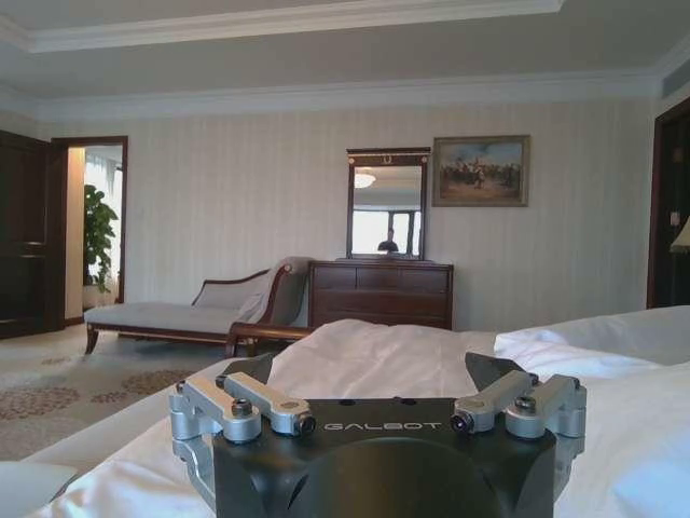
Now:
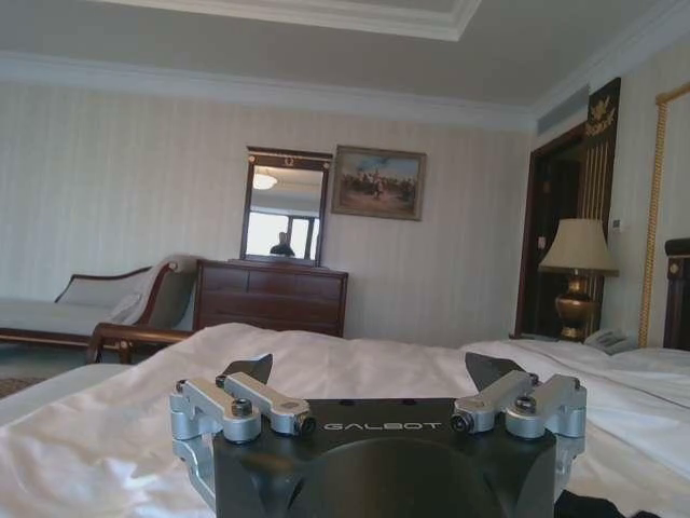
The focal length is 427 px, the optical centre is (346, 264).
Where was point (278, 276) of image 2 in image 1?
[384, 272]
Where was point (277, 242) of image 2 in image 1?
[385, 238]
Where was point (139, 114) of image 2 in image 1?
[249, 132]
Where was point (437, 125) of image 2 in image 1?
[540, 104]
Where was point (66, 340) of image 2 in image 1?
[204, 337]
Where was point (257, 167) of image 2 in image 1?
[356, 168]
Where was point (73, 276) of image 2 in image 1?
[205, 282]
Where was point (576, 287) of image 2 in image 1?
out of view
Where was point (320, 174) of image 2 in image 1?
[419, 168]
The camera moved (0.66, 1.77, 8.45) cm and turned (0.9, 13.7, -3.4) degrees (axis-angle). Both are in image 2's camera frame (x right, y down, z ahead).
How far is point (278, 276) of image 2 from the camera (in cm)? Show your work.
In image 1: (384, 272)
Lens distortion: small
With the camera's turn undone = (384, 272) rotated by (-0.9, -13.7, 3.4) degrees = (281, 278)
Parallax in x = 281 - 278 = 3 px, too small to triangulate
Depth by eye ≈ 320.2 cm
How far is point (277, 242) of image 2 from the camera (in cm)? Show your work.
In image 1: (385, 238)
Lens distortion: small
With the camera's turn undone = (385, 238) rotated by (-0.9, -13.7, 3.4) degrees = (284, 244)
Parallax in x = 284 - 277 = 7 px, too small to triangulate
Depth by eye ≈ 364.4 cm
